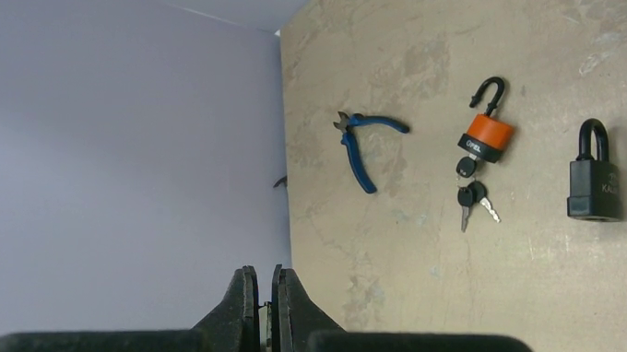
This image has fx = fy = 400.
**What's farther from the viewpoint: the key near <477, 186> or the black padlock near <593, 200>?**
It's the key.

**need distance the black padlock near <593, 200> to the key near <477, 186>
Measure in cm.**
About 14.2 centimetres, straight-line.

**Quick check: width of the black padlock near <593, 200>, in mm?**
About 42 millimetres, judging by the image.

